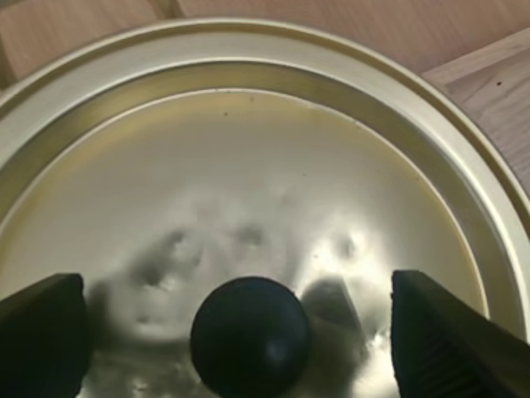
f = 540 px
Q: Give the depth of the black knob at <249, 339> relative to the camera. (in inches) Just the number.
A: 4
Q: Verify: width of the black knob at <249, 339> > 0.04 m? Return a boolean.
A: false
